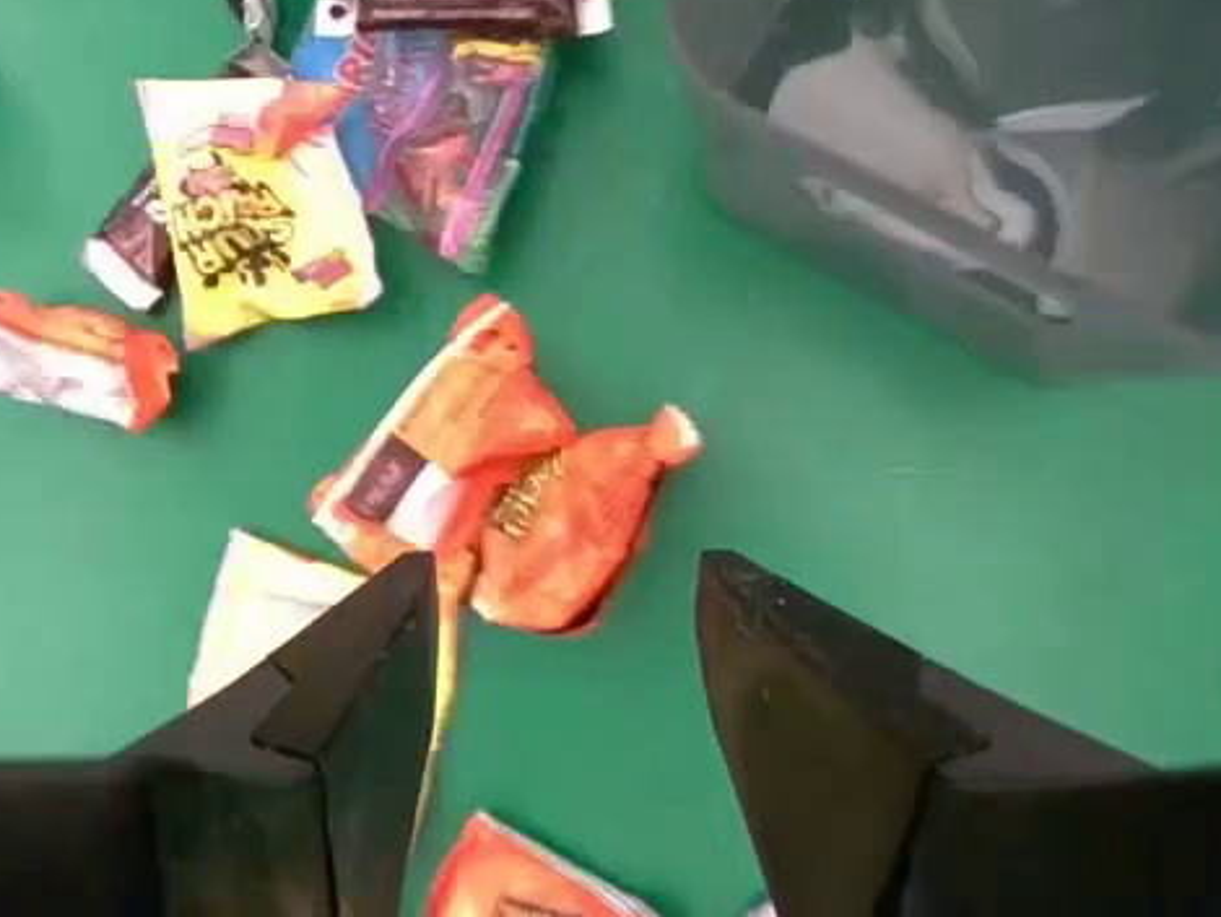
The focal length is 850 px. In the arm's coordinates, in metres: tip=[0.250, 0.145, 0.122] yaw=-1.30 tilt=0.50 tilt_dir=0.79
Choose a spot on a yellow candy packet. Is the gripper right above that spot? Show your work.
Yellow candy packet: at (271, 237)
Going straight down, the gripper lands at: (658, 547)
Gap right in the picture ≈ -0.102 m
Gap up in the picture ≈ 0.084 m
Picture right, in the arm's axes = (cos(yaw), sin(yaw)) = (cos(-1.30), sin(-1.30)) = (0.267, -0.964)
Picture up, in the arm's axes = (-sin(yaw), cos(yaw)) = (0.964, 0.267)
Move = gap right × picture right + gap up × picture up = -0.102 × (0.267, -0.964) + 0.084 × (0.964, 0.267) = (0.054, 0.121) m
New position = tip + move = (0.250, 0.145) + (0.054, 0.121) = (0.304, 0.266) m
Length of the move = √(0.054² + 0.121²) = 0.133 m
Lined up (within 0.02 m)? 0.133 ≥ 0.02, so no
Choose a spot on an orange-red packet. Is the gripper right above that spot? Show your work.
Orange-red packet: at (63, 357)
Going straight down, the gripper lands at: (658, 547)
Gap right in the picture ≈ -0.167 m
Gap up in the picture ≈ 0.054 m
Picture right, in the arm's axes = (cos(yaw), sin(yaw)) = (cos(-1.30), sin(-1.30)) = (0.267, -0.964)
Picture up, in the arm's axes = (-sin(yaw), cos(yaw)) = (0.964, 0.267)
Move = gap right × picture right + gap up × picture up = -0.167 × (0.267, -0.964) + 0.054 × (0.964, 0.267) = (0.007, 0.175) m
New position = tip + move = (0.250, 0.145) + (0.007, 0.175) = (0.257, 0.320) m
Length of the move = √(0.007² + 0.175²) = 0.175 m
Lined up (within 0.02 m)? 0.175 ≥ 0.02, so no
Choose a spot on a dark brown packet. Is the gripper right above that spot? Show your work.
Dark brown packet: at (125, 250)
Going straight down, the gripper lands at: (658, 547)
Gap right in the picture ≈ -0.160 m
Gap up in the picture ≈ 0.089 m
Picture right, in the arm's axes = (cos(yaw), sin(yaw)) = (cos(-1.30), sin(-1.30)) = (0.267, -0.964)
Picture up, in the arm's axes = (-sin(yaw), cos(yaw)) = (0.964, 0.267)
Move = gap right × picture right + gap up × picture up = -0.160 × (0.267, -0.964) + 0.089 × (0.964, 0.267) = (0.043, 0.178) m
New position = tip + move = (0.250, 0.145) + (0.043, 0.178) = (0.293, 0.323) m
Length of the move = √(0.043² + 0.178²) = 0.183 m
Lined up (within 0.02 m)? 0.183 ≥ 0.02, so no
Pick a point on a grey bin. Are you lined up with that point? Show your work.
Grey bin: at (1032, 146)
Going straight down, the gripper lands at: (658, 547)
Gap right in the picture ≈ 0.095 m
Gap up in the picture ≈ 0.103 m
Picture right, in the arm's axes = (cos(yaw), sin(yaw)) = (cos(-1.30), sin(-1.30)) = (0.267, -0.964)
Picture up, in the arm's axes = (-sin(yaw), cos(yaw)) = (0.964, 0.267)
Move = gap right × picture right + gap up × picture up = 0.095 × (0.267, -0.964) + 0.103 × (0.964, 0.267) = (0.125, -0.064) m
New position = tip + move = (0.250, 0.145) + (0.125, -0.064) = (0.375, 0.081) m
Length of the move = √(0.125² + (-0.064)²) = 0.140 m
Lined up (within 0.02 m)? 0.140 ≥ 0.02, so no
